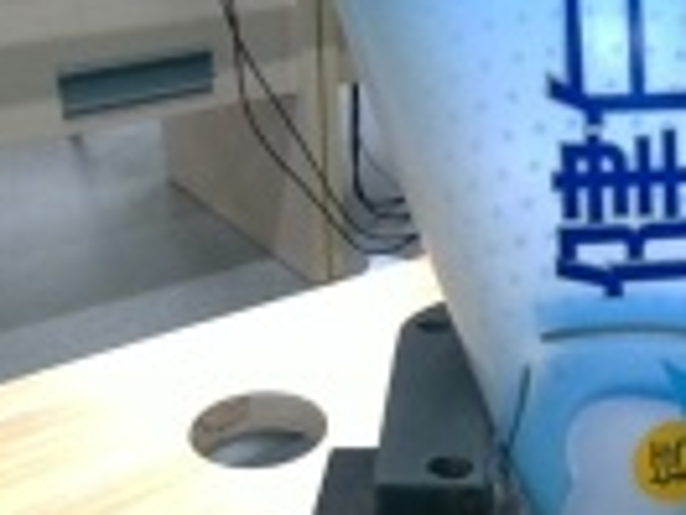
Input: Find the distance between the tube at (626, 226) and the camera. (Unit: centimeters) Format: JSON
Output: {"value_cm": 7.8}
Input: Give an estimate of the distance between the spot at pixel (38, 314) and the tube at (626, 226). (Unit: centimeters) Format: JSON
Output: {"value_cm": 182.6}
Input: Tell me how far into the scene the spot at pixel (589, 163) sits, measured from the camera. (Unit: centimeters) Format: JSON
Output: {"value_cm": 7.8}
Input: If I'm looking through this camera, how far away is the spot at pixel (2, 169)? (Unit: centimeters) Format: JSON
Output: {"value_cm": 239.9}
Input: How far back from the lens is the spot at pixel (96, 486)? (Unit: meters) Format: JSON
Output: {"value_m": 0.389}
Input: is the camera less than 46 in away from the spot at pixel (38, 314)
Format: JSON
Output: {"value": false}
